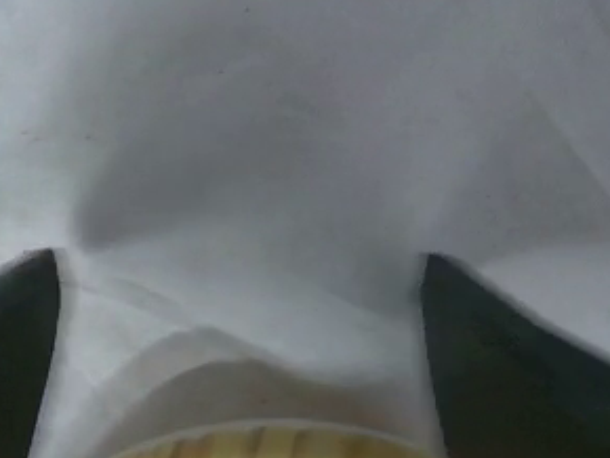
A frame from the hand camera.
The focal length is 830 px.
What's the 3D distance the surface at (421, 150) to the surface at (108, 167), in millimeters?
About 57 millimeters.
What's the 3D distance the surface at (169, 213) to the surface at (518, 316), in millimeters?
About 70 millimeters.
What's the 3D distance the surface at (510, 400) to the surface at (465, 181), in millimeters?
About 64 millimeters.
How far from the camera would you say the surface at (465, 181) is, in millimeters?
About 150 millimeters.
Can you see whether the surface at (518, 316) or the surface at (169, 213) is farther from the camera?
The surface at (169, 213).
